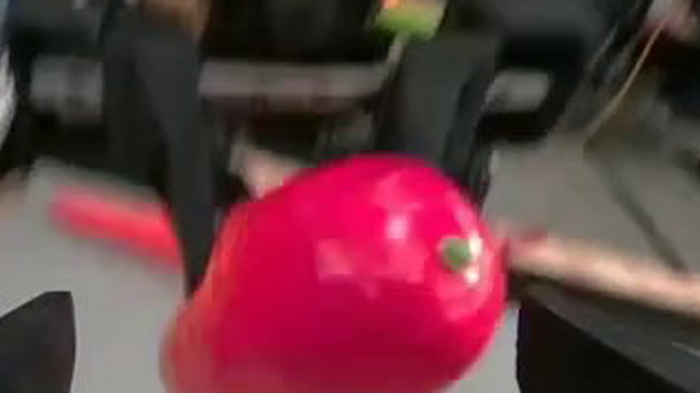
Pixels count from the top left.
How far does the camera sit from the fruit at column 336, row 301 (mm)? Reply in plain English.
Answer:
Depth: 128mm.
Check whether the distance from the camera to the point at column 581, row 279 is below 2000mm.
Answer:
Yes.
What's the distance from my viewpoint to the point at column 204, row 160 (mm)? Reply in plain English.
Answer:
Looks like 183mm.
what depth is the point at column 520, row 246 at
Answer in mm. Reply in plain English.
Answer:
Its depth is about 743mm.
